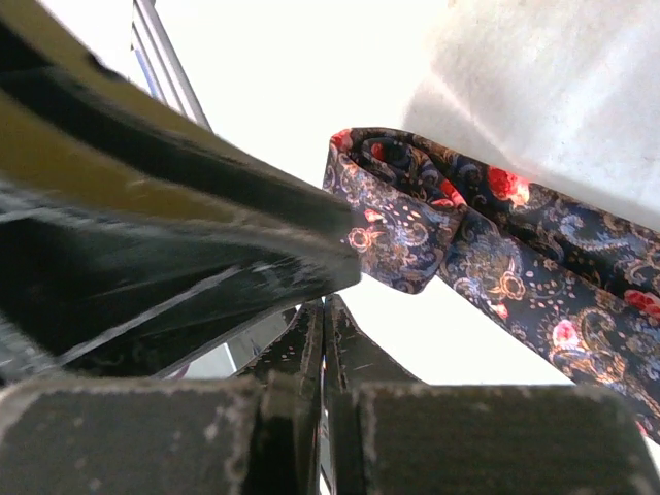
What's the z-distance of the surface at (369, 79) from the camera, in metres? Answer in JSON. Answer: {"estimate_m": 0.208}
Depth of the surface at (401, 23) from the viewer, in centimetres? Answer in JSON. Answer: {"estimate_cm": 18.6}
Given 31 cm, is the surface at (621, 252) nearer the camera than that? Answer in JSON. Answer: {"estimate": true}
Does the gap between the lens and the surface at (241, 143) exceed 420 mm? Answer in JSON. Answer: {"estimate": false}
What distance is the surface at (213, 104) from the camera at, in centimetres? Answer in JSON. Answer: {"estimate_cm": 36.5}
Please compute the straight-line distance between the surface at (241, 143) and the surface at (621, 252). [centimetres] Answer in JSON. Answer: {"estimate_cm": 26.7}
